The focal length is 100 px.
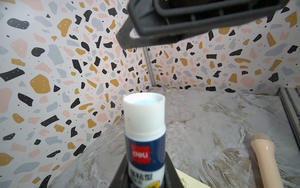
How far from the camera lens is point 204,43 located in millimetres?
588

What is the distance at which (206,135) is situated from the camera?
0.410 metres

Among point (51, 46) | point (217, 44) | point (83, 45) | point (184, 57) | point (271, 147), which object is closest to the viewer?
point (271, 147)

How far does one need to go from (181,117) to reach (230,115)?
20.5 cm

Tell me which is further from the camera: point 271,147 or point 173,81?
point 173,81

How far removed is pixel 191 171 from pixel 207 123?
0.205 metres

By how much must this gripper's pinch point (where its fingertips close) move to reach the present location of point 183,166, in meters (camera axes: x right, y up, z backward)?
(0.117, -0.157, -0.254)

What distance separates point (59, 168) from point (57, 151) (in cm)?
7.6

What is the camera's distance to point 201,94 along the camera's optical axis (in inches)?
24.43

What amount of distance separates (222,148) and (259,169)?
9.5cm

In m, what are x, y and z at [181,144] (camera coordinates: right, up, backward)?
(0.131, -0.166, -0.411)

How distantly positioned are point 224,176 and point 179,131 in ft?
0.629

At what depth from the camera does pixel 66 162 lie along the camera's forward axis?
48.7cm

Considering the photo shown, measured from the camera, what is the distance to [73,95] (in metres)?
0.482

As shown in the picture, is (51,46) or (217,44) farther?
(217,44)

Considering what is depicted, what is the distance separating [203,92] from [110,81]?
0.555 m

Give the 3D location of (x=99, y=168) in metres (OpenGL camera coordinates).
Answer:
(-0.194, -0.259, -0.422)

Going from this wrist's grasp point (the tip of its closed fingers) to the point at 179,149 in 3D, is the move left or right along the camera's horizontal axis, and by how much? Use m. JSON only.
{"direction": "right", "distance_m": 0.121}

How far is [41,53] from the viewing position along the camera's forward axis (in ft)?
1.274

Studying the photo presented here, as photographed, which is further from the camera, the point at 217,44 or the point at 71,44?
the point at 217,44

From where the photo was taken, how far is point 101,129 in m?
0.607

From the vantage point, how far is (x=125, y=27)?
0.373 ft

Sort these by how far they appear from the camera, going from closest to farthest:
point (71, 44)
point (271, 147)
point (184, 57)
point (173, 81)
point (271, 147)
point (71, 44)
point (184, 57)
point (173, 81)

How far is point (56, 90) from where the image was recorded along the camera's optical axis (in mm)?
434

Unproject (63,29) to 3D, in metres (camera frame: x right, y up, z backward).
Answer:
(-0.344, 0.268, -0.431)

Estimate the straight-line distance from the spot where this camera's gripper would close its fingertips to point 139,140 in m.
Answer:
0.051

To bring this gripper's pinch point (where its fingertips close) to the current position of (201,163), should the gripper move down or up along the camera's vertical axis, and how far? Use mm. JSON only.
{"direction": "down", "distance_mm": 145}
